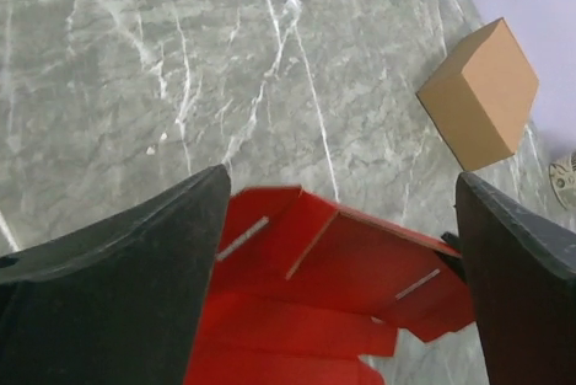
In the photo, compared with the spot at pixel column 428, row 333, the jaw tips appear higher.
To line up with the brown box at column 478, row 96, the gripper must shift right.
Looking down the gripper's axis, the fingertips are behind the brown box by 8.2 inches.
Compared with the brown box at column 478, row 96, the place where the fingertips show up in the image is lower.
